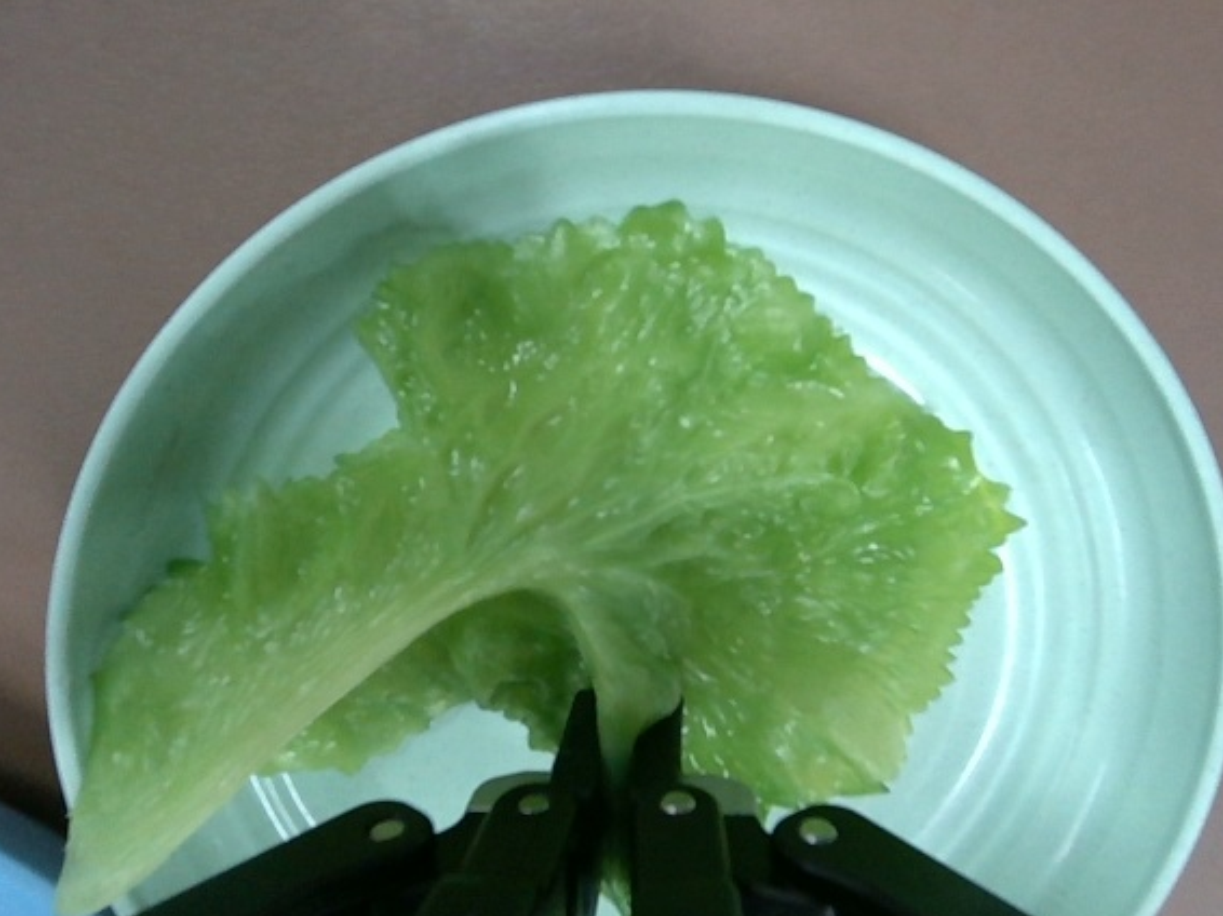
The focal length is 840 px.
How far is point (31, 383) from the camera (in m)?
0.146
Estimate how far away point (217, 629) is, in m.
0.132
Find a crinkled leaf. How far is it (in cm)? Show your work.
Position in the image: (627, 448)
Endpoints: (147, 594), (977, 466)
Span in pixels = sqrt((977 - 147)^2 + (594 - 466)^2) = 840 px
Actual span ≈ 13.9 cm
Distance = focal length * actual span / span in pixels = 840 * 13.9 / 840 = 13.9 cm
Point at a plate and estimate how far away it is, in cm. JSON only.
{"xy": [1083, 424], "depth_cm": 14.5}
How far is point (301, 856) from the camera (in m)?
0.105
